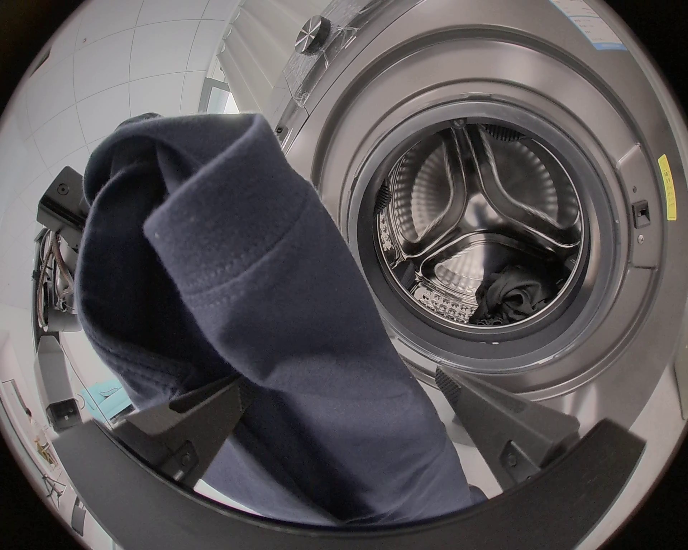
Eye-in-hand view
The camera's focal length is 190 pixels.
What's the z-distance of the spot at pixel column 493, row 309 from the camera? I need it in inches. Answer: Around 10.5 inches.
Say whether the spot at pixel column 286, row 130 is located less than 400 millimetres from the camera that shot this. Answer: Yes.
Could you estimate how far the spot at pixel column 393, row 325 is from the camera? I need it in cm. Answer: Around 28.5 centimetres.
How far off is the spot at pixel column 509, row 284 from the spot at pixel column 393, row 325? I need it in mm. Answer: Around 200 millimetres.
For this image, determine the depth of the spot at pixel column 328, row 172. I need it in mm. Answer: Around 239 millimetres.
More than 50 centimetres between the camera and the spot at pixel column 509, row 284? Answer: No.
